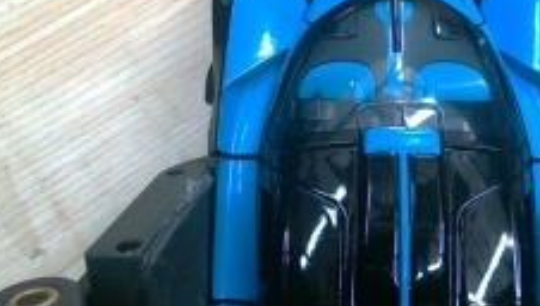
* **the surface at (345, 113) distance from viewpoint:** 3 inches
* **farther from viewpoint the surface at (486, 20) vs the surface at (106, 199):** the surface at (106, 199)
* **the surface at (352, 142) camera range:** 3 inches
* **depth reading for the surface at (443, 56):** 3 inches
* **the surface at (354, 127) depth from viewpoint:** 3 inches
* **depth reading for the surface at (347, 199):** 3 inches
